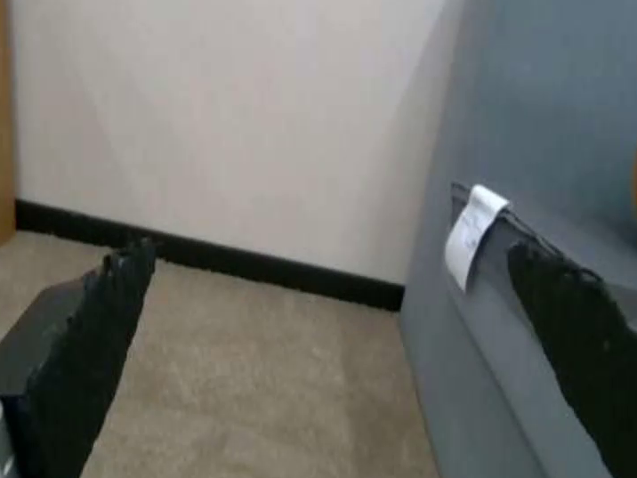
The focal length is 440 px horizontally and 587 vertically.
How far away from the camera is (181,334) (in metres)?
0.73

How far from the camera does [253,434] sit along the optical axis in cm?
59.3

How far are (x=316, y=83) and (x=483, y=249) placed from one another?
1.474 ft

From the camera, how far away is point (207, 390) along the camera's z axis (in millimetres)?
640

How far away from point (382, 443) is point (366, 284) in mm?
339

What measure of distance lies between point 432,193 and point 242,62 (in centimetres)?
40.6

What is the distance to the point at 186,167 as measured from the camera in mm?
869

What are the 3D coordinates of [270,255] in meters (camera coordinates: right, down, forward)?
(-0.104, 0.026, 0.918)

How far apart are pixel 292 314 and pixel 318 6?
17.29 inches

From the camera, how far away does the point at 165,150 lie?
0.86 m

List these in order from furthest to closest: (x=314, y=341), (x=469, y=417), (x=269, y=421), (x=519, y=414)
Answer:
1. (x=314, y=341)
2. (x=269, y=421)
3. (x=469, y=417)
4. (x=519, y=414)

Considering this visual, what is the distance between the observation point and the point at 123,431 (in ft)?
1.79

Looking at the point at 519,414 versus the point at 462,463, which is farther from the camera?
the point at 462,463

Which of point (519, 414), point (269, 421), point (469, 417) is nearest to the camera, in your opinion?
point (519, 414)

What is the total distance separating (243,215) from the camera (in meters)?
0.90

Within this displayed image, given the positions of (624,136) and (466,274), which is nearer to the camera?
(466,274)

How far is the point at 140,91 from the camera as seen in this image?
0.83 metres

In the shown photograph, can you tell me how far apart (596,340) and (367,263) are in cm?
84.2

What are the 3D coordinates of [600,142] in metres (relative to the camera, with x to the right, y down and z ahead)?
(0.445, -0.114, 0.710)

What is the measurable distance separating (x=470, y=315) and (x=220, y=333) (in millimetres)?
428

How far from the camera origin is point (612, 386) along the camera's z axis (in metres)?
0.09

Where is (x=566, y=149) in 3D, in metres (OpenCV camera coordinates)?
(0.392, -0.105, 0.709)
